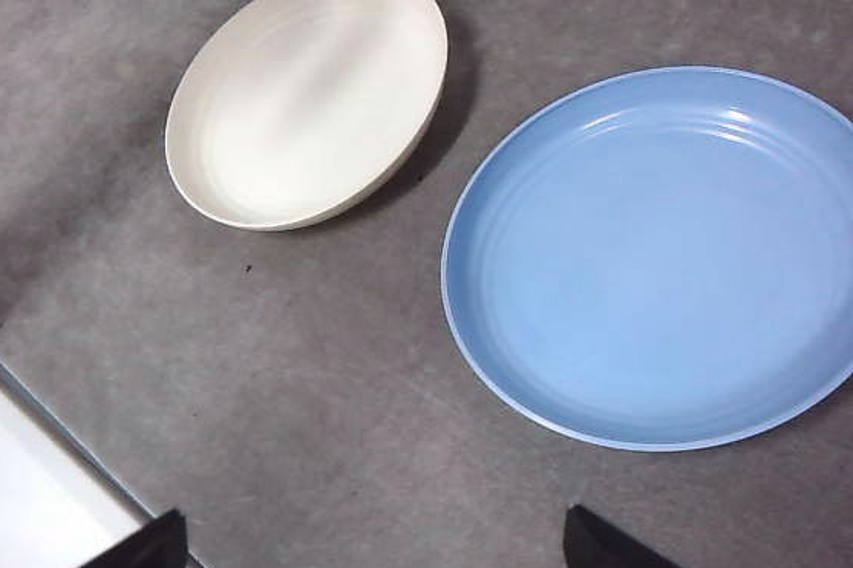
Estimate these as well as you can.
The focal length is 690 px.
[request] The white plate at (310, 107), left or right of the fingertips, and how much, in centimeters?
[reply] About 4.3 cm to the left.
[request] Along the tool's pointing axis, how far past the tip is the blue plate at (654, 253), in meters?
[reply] The blue plate at (654, 253): 0.237 m.
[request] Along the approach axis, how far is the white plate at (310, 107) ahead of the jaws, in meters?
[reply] It's 0.387 m.
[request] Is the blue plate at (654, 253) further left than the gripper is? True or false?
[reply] False
